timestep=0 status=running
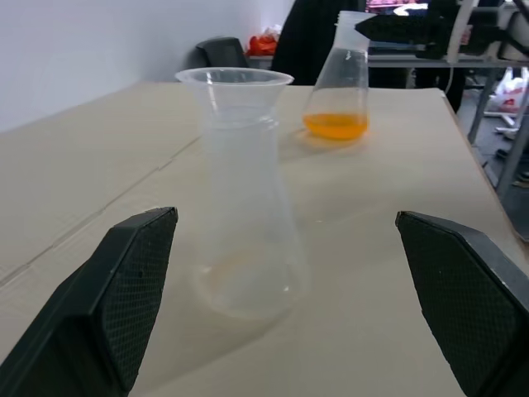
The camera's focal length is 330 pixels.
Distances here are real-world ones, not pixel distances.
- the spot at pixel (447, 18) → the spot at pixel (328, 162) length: 19.7 centimetres.
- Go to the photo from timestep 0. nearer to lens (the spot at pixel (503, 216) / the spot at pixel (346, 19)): The spot at pixel (503, 216).
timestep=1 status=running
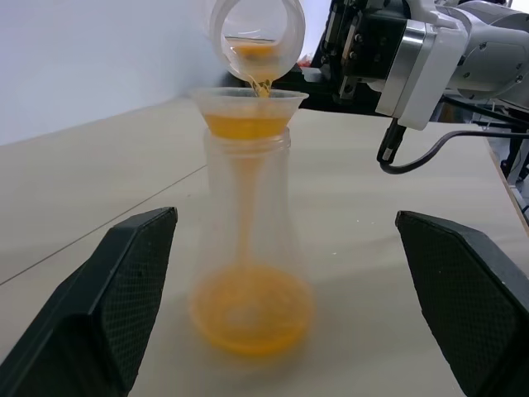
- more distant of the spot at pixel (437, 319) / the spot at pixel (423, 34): The spot at pixel (423, 34).
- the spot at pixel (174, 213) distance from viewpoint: 9.9 centimetres.
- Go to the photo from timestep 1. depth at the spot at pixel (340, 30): 19.2 centimetres.
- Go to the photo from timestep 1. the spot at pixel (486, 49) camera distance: 20.0 centimetres.
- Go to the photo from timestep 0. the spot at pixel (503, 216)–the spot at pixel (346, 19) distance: 26.4 centimetres.
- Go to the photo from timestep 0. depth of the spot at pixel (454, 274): 7.2 centimetres.
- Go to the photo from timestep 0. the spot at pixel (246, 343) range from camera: 19.8 centimetres.
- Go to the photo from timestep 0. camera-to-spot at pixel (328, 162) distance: 42.4 centimetres.
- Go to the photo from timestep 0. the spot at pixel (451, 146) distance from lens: 44.9 centimetres.
